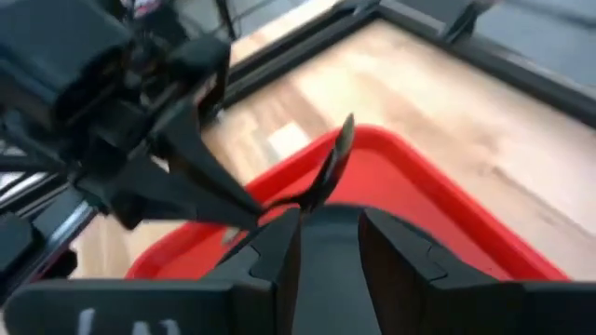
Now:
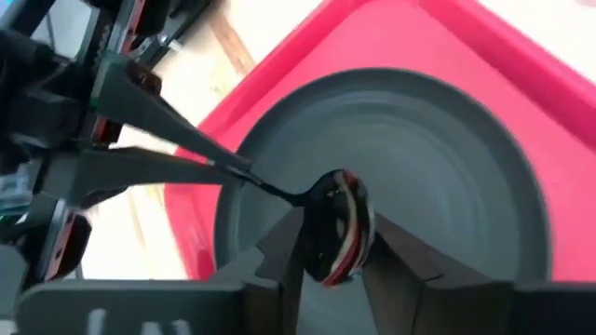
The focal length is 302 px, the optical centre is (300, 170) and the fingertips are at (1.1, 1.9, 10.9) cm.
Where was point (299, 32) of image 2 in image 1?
[295, 160]
